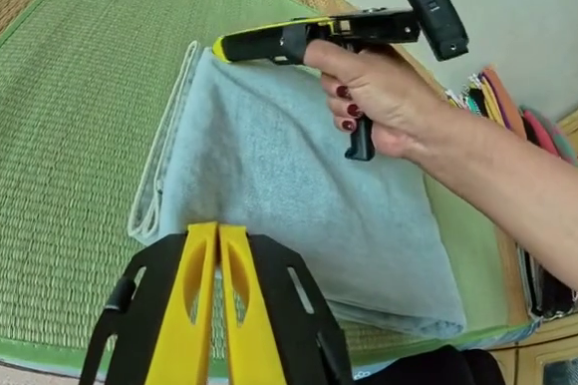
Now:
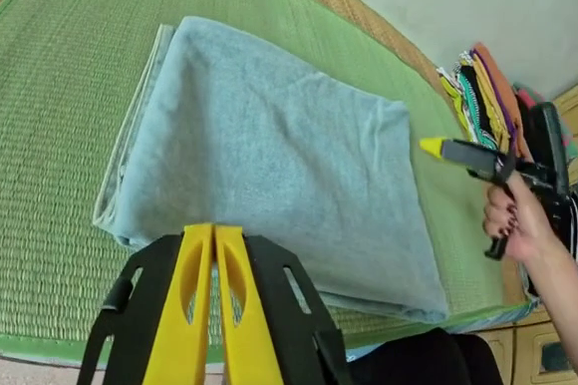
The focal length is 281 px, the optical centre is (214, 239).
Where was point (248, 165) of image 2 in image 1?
[277, 181]
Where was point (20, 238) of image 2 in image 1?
[50, 244]
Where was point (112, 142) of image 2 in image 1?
[145, 151]
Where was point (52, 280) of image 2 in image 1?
[83, 289]
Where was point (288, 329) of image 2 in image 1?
moved
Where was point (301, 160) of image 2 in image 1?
[326, 178]
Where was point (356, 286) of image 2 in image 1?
[377, 303]
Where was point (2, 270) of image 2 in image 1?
[30, 276]
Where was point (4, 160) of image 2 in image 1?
[34, 161]
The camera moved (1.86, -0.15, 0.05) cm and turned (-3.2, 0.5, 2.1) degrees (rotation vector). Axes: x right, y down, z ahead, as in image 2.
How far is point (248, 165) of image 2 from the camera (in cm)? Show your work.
Same point in image 1: (277, 181)
Lens distortion: small
Without the rotation = (277, 181) rotated by (3.2, -0.5, -2.1) degrees = (273, 162)
Disparity in x = 273 − 248 = 25 px
Pixels from centre = 273 − 214 = 59 px
Depth = (focal length × move right − pixels from centre × move ahead) ÷ disparity = (281 × 1.86 − 59 × 0.05) ÷ 25 = (522.66 − 2.95) ÷ 25 = 519.71 ÷ 25 = 20.8 cm
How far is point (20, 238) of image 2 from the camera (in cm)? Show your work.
Same point in image 1: (50, 244)
Lens distortion: too large to triangulate
Estimated depth ≈ 13.4 cm
